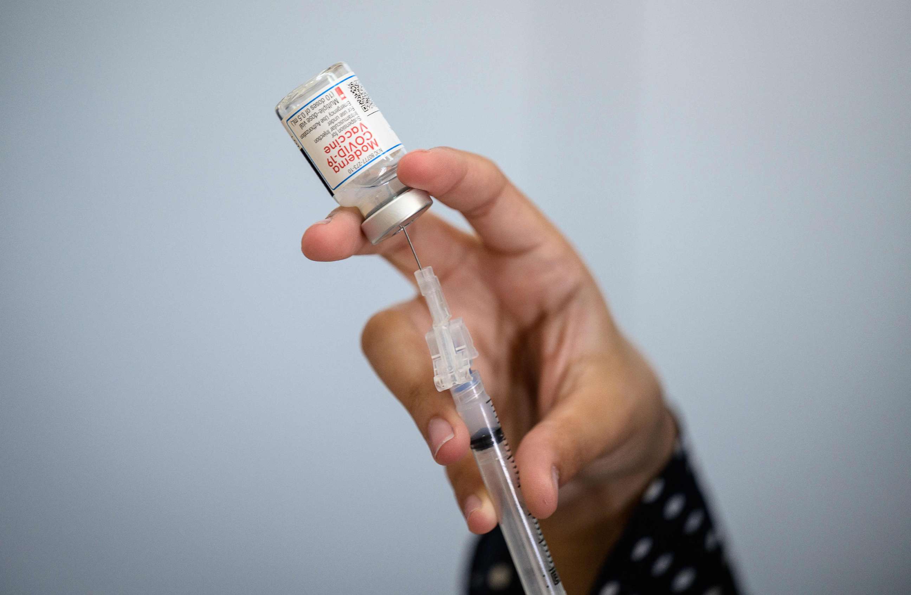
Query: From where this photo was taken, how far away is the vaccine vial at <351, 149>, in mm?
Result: The z-distance from the camera to the vaccine vial at <351, 149> is 187mm.
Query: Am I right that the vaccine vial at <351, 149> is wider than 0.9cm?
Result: yes
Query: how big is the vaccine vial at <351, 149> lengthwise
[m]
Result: From one end to the other, the vaccine vial at <351, 149> is roughly 0.044m.
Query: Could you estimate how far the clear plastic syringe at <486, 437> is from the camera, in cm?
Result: From the lens, the clear plastic syringe at <486, 437> is about 20.2cm away.
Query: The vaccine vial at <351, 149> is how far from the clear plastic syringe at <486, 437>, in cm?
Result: distance from the clear plastic syringe at <486, 437> to the vaccine vial at <351, 149> is roughly 8.3cm
